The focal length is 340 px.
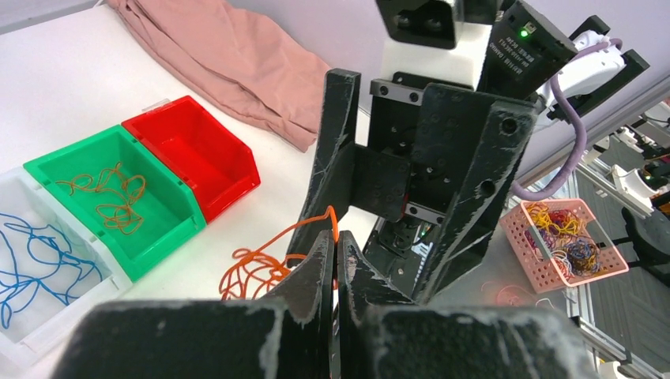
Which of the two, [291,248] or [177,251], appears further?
[177,251]

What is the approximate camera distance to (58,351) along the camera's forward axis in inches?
14.88

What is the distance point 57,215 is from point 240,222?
9.34 inches

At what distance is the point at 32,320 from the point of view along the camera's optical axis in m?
0.380

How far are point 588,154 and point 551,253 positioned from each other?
69.3cm

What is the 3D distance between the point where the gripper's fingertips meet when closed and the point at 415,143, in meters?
0.094

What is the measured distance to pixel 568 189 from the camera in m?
1.122

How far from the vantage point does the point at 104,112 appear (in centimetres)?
56.0

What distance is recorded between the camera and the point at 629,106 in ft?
2.265

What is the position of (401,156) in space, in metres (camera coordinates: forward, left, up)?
(0.229, -0.041, 0.023)

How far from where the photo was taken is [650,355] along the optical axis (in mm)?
1976

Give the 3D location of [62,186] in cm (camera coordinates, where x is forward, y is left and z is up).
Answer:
(44.8, 36.9, 0.5)

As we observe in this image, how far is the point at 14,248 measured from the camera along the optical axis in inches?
16.06

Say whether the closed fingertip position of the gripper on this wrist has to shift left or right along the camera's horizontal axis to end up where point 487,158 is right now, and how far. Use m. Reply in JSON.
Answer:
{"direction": "right", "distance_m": 0.077}

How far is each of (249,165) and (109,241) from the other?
0.228m

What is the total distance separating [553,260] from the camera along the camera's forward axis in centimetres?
72.8

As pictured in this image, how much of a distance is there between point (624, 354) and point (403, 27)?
95.9cm

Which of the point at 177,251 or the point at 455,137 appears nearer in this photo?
the point at 455,137

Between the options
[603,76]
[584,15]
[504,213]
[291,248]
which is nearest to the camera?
[291,248]

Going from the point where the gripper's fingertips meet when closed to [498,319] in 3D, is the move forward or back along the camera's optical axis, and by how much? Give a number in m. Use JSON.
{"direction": "back", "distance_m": 0.117}

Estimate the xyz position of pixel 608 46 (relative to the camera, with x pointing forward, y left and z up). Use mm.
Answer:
(401, -318, 172)

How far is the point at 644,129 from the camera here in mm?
825

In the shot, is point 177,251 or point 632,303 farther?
point 632,303

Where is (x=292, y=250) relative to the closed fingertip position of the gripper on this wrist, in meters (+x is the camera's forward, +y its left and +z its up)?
(0.050, 0.026, -0.016)

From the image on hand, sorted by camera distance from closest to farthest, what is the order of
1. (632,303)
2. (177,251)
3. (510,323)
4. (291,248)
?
1. (510,323)
2. (291,248)
3. (177,251)
4. (632,303)

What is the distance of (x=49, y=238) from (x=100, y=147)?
13.0 cm

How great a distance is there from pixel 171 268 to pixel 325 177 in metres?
0.368
